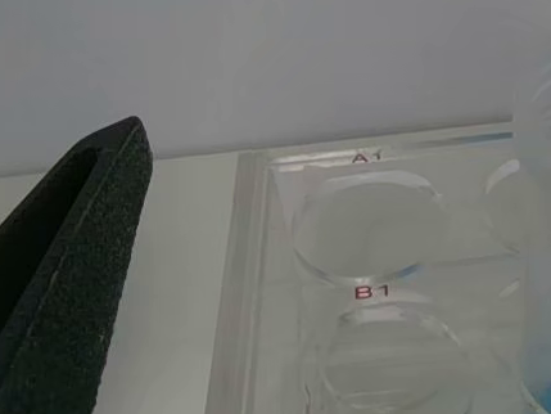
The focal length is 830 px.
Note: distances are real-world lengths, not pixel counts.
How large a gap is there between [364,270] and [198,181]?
9.3cm

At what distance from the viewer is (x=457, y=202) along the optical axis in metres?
0.230

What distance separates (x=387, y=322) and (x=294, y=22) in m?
0.104

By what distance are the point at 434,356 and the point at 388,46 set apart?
11.0 centimetres

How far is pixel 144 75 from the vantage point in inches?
10.98

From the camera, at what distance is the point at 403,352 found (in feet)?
0.660

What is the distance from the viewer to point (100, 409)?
0.778 ft

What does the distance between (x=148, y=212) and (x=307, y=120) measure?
0.062m

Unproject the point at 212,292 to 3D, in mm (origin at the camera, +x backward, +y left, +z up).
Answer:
(-261, 18, -26)

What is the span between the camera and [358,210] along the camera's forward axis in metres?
0.232

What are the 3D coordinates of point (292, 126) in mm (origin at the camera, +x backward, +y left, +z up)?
(-289, -7, 28)

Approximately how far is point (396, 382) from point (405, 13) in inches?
4.67

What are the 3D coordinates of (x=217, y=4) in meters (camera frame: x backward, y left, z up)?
(-0.259, 0.017, 0.063)

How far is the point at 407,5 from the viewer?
25.3 cm

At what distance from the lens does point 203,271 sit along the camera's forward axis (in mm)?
268

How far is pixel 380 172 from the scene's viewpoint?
0.788 ft

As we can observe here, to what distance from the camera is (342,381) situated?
20.1 centimetres
